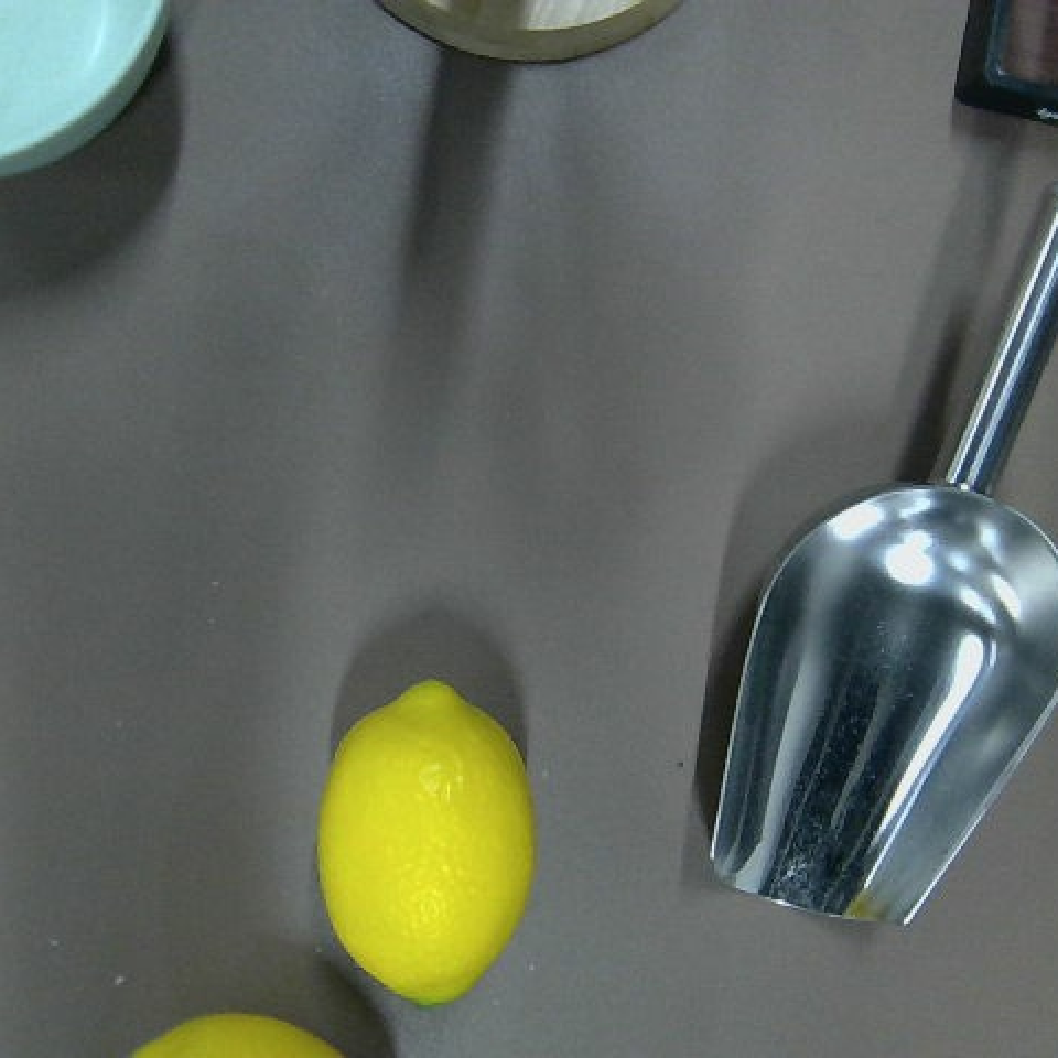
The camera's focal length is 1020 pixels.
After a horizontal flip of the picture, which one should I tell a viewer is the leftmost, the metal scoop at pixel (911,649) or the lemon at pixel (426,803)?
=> the metal scoop
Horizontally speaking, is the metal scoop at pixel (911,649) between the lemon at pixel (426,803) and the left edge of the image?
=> no
